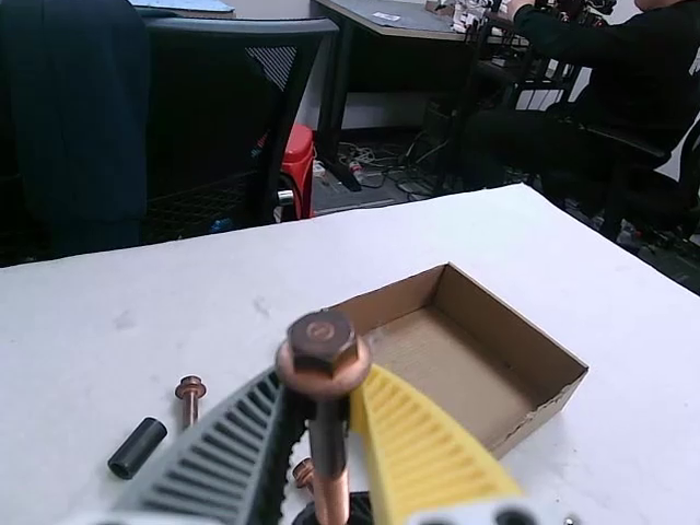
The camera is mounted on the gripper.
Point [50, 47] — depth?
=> around 41.9 centimetres
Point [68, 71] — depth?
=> around 42.8 centimetres
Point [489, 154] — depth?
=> around 178.7 centimetres
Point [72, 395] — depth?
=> around 34.2 centimetres
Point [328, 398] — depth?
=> around 11.1 centimetres
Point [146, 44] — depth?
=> around 46.1 centimetres
